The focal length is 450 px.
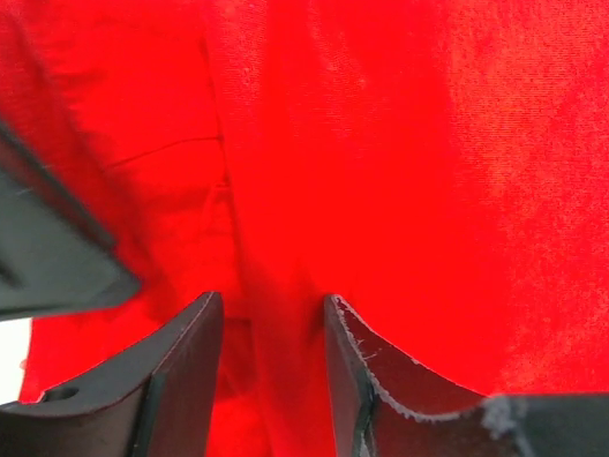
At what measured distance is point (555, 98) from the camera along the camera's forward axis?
0.147m

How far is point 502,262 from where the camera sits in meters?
0.152

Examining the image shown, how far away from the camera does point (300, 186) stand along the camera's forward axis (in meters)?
0.150

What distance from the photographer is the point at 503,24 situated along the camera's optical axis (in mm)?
145

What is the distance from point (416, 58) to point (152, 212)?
102 mm

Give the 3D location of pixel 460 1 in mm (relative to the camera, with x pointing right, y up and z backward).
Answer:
(50, 73, -144)

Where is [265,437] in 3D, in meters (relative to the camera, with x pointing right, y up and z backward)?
(-0.014, -0.077, -0.164)

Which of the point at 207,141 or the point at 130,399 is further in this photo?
the point at 207,141

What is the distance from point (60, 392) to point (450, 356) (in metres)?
0.125

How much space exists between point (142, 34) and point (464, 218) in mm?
122

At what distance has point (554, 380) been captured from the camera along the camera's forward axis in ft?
0.506

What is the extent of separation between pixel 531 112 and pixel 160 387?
0.138 meters

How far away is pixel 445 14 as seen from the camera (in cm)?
14.5

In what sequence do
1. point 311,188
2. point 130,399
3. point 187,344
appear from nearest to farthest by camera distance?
point 130,399 < point 187,344 < point 311,188

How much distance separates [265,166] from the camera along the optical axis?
0.146m

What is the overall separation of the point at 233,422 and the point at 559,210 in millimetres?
135

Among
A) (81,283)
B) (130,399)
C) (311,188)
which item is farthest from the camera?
(311,188)

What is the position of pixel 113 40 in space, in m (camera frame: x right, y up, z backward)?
(-0.062, 0.061, -0.145)

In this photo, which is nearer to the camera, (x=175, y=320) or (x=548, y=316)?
(x=175, y=320)

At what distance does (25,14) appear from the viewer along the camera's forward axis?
14.0 cm

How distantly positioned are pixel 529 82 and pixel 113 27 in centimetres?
13.7

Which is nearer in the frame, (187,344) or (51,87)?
(187,344)

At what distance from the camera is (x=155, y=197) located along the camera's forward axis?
0.492 ft
